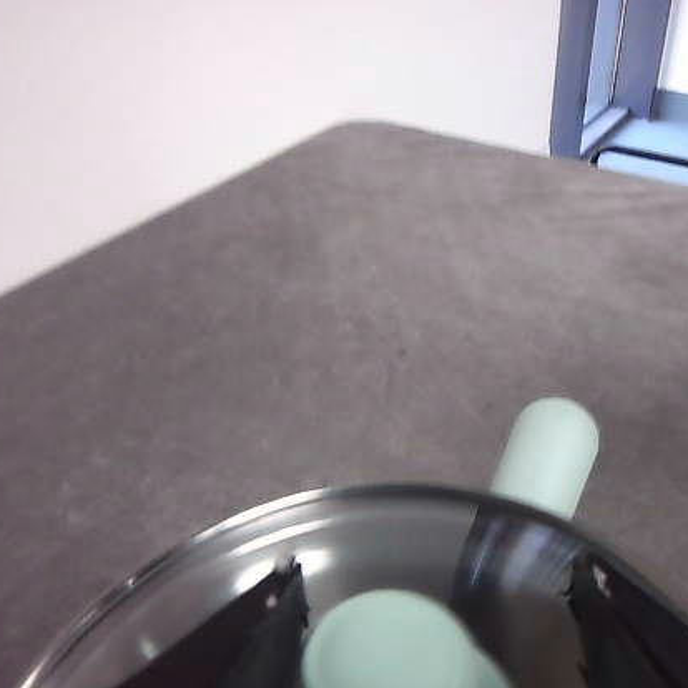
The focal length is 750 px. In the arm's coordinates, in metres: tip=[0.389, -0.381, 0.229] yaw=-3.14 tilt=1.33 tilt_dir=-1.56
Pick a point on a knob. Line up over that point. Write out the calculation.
Knob: pixel (398, 682)
Going straight down, the gripper lands at: (449, 609)
Offset right in the picture ≈ -0.008 m
Offset up in the picture ≈ -0.013 m
Picture right, in the arm's axes = (cos(yaw), sin(yaw)) = (cos(-3.14), sin(-3.14)) = (-1.000, -0.002)
Picture up, in the arm's axes = (-sin(yaw), cos(yaw)) = (0.002, -1.000)
Move = offset right × picture right + offset up × picture up = -0.008 × (-1.000, -0.002) + (-0.013) × (0.002, -1.000) = (0.008, 0.013) m
Target = tip + move = (0.389, -0.381) + (0.008, 0.013) = (0.397, -0.368) m
Length of the move = √(0.008² + 0.013²) = 0.015 m
Lined up before moving (within 0.02 m)? 0.015 < 0.02, so yes
